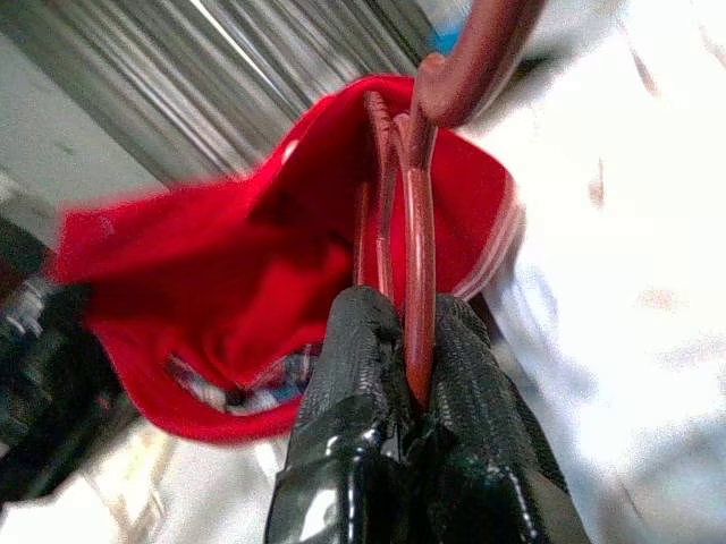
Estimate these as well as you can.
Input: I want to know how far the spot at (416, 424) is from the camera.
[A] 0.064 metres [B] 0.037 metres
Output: A
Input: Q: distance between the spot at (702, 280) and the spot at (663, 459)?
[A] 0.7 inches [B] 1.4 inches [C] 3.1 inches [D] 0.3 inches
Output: C
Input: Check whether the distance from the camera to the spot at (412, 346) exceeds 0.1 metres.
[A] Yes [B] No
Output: B
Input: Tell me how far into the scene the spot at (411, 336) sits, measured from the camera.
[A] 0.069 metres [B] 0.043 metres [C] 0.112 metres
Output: A
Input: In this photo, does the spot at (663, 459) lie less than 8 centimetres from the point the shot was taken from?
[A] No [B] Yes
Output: A
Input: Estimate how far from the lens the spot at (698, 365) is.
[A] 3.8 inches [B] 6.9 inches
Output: B
